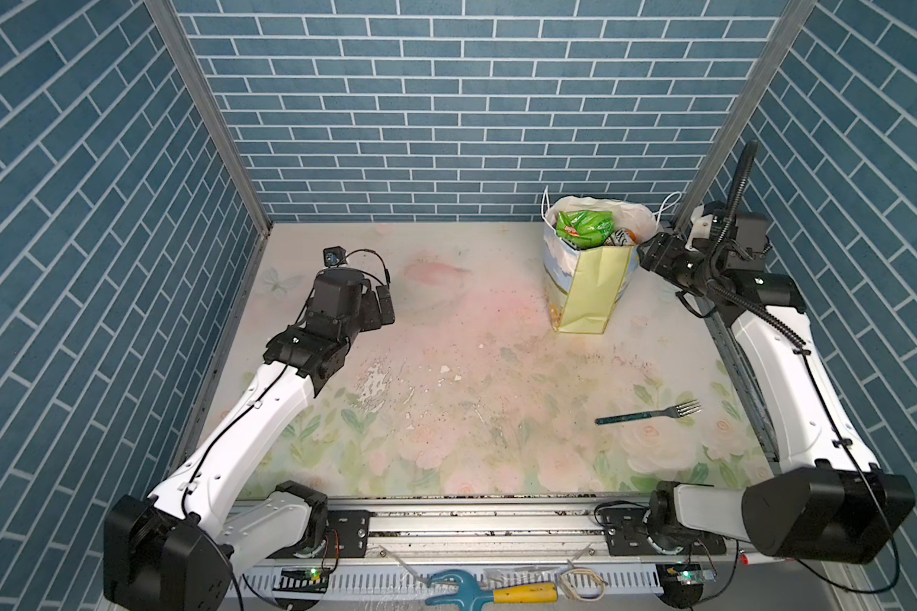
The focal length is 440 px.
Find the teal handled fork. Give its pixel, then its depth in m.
(685, 408), 0.890 m
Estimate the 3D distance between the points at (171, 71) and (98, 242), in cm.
41.0
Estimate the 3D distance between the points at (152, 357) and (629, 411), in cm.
93.9
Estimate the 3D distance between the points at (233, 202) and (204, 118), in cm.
22.1
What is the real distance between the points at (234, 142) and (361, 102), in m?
0.351
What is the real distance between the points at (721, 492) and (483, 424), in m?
0.432
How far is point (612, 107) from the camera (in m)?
1.012
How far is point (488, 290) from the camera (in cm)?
110.1
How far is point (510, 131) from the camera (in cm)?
106.1
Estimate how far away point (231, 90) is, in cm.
98.3
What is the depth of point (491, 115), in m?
1.023
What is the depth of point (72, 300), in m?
0.645
